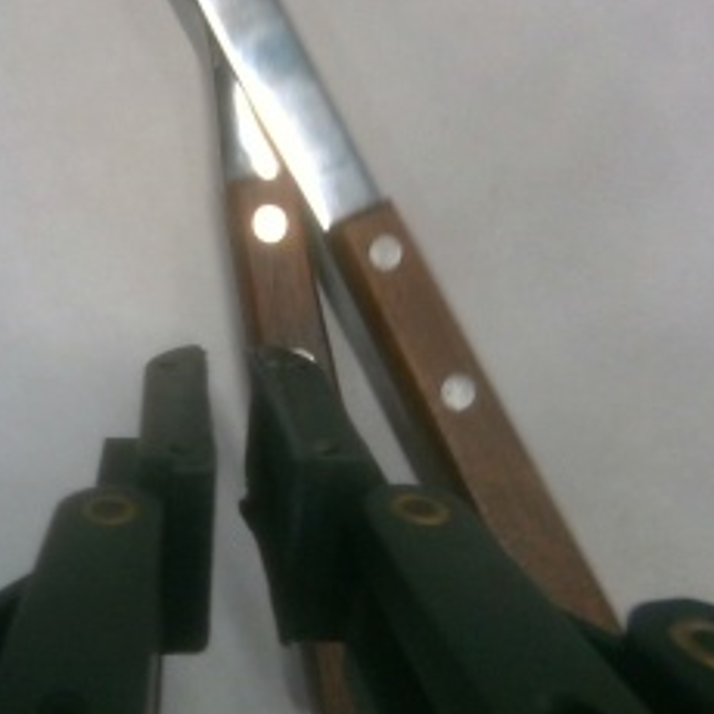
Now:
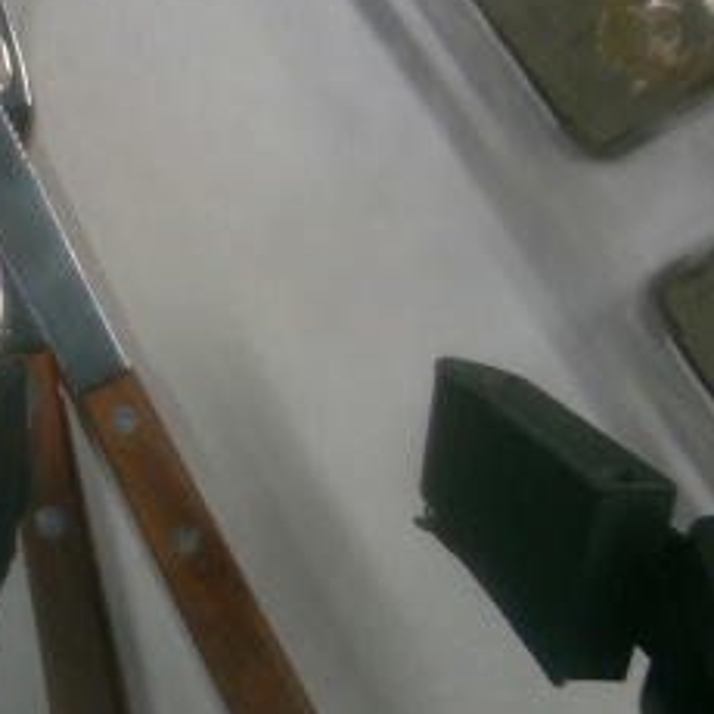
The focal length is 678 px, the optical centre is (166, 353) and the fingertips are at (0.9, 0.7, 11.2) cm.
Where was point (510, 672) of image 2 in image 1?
out of view
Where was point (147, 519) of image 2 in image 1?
[414, 363]
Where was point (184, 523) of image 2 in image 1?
[458, 370]
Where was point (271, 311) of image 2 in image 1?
[535, 155]
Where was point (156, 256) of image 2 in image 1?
[402, 88]
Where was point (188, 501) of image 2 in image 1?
[463, 346]
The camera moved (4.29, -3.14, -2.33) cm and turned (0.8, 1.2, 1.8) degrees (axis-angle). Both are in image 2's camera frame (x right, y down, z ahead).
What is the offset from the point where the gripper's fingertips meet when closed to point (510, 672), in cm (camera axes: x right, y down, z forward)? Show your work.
Same point in image 1: out of view, so can't triangulate
Depth by eye ≈ 14.3 cm
Right of the camera = (x - centre x) · depth / focal length = (510 - 166) · 14.3 / 678 = 7.3 cm
Down from the camera = (y - centre y) · depth / focal length = (672 - 353) · 14.3 / 678 = 6.7 cm
From the fingertips = (right, down, depth) - fingertips = (7.3, 6.7, 14.3) - (0.9, 0.7, 11.2) = (6.4, 6.0, 3.1) cm
Would the fingertips close on that exact spot? no
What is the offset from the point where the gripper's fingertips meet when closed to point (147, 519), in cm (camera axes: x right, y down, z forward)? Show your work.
Same point in image 1: (414, 363)
Lens distortion: small
Without the rotation = (414, 363) rotated by (-0.8, -1.2, -1.8) degrees = (398, 365)
Disparity in x = 398 - 147 = 251 px
Pixels from centre = 398 - 166 = 232 px
Depth = (focal length · move right - pixels from centre · move ahead) / disparity = (678 · 4.29 - 232 · (-2.33)) / 251 = (2908.62 - (-540.56)) / 251 = 3449.18 / 251 = 13.7 cm
Right of the camera = (x - centre x) · depth / focal length = (147 - 166) · 13.7 / 678 = -0.4 cm
Down from the camera = (y - centre y) · depth / focal length = (519 - 353) · 13.7 / 678 = 3.4 cm
From the fingertips = (right, down, depth) - fingertips = (-0.4, 3.4, 13.7) - (0.9, 0.7, 11.2) = (-1.3, 2.7, 2.5) cm
Would the fingertips close on that exact spot? no
